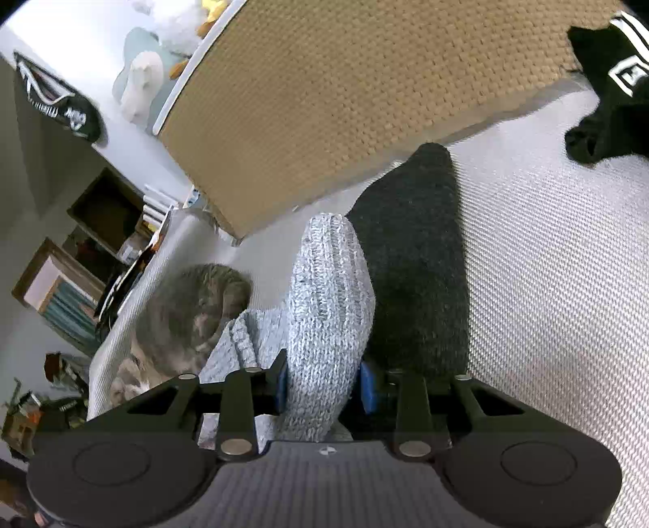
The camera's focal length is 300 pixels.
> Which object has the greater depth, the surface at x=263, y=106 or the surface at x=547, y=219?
surface at x=263, y=106
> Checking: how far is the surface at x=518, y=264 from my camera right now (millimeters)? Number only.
221
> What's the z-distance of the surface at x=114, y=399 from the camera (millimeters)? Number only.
498
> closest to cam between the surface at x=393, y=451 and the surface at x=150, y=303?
surface at x=393, y=451
